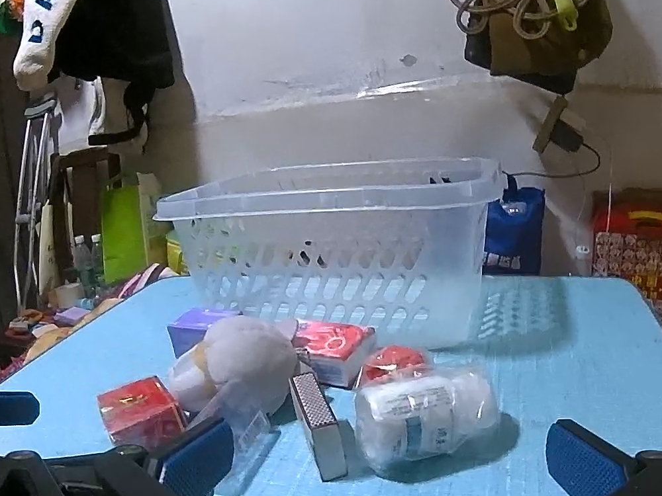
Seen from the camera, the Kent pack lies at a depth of 237 mm.
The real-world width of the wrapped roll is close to 50 mm.
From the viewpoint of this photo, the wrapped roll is 241 mm away.
